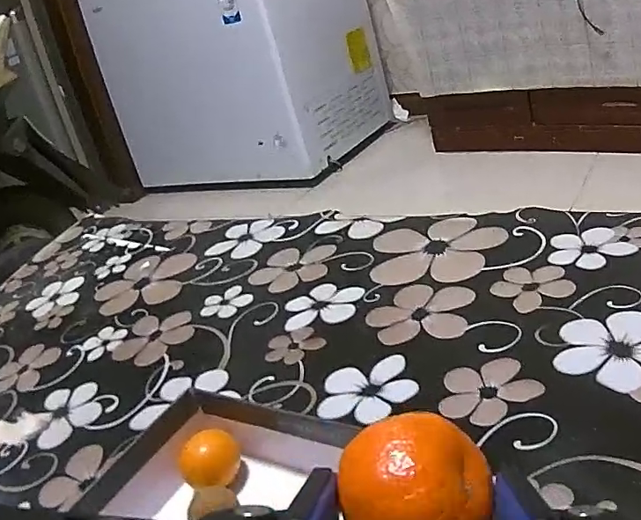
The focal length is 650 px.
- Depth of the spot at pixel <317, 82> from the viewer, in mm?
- 1955 mm.
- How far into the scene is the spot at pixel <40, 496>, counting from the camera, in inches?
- 14.3 in.
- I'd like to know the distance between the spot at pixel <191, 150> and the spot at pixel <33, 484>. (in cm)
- 189.2 cm.
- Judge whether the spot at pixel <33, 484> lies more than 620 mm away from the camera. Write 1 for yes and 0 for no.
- 0
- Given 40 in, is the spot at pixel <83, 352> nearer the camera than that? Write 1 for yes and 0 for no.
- 1
